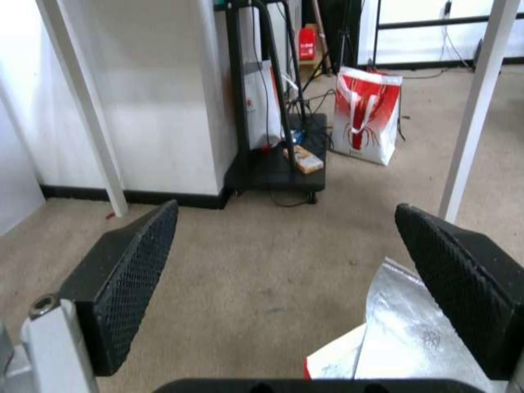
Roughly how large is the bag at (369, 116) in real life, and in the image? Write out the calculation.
Actual span ≈ 28.2 cm
Edge pixels: (334, 112), (398, 120)
Apparent span = √((398 - 334)² + (120 - 112)²) = 64 px
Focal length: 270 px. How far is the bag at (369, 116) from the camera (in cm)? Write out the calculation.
Distance = focal length · actual span / apparent span = 270 · 28.2 / 64 = 119.0 cm
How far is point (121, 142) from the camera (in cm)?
104.5
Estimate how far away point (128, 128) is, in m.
1.01
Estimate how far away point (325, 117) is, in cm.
151.2
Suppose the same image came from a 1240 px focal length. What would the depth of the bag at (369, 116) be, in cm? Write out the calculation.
Distance = focal length · actual span / apparent span = 1240 · 28.2 / 64 = 546.4 cm
